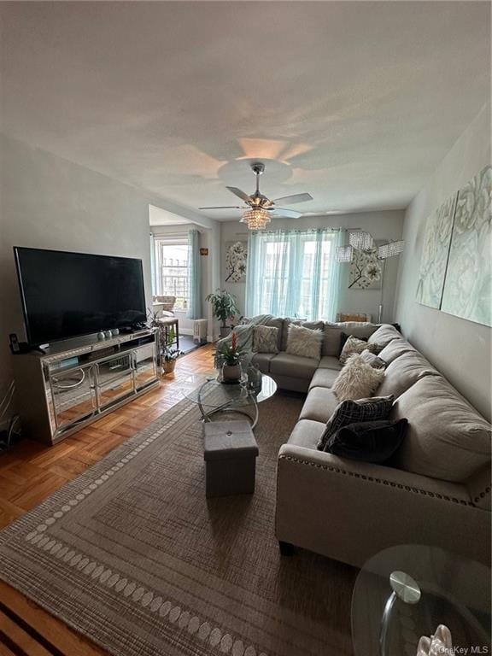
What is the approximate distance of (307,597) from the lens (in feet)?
4.14

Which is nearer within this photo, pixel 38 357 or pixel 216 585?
pixel 216 585

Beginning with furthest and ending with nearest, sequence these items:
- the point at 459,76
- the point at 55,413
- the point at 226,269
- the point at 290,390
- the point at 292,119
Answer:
1. the point at 226,269
2. the point at 290,390
3. the point at 55,413
4. the point at 292,119
5. the point at 459,76

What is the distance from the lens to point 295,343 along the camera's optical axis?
3561 mm

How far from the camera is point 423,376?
70.6 inches

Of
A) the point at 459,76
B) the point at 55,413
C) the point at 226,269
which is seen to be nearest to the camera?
the point at 459,76

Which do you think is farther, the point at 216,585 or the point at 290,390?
the point at 290,390

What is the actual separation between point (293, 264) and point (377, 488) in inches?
178

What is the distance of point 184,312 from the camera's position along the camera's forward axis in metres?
6.61

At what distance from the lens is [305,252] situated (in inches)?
205

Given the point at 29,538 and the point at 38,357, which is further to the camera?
the point at 38,357

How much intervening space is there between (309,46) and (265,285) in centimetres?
426

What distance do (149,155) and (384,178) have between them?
2580 mm

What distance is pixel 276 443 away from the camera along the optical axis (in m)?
2.41

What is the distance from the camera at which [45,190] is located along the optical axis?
2.56 m

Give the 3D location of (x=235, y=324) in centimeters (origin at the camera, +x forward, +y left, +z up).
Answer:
(576, 23, 8)

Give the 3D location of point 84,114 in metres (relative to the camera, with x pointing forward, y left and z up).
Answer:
(1.90, 1.13, 1.49)

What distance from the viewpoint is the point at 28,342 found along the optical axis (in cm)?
226

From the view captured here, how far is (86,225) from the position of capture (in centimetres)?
299

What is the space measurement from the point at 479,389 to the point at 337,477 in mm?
1026

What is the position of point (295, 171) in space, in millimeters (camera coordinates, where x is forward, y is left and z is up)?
(2896, -532, 1668)

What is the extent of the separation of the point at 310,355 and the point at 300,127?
2373 mm

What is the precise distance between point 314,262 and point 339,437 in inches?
170
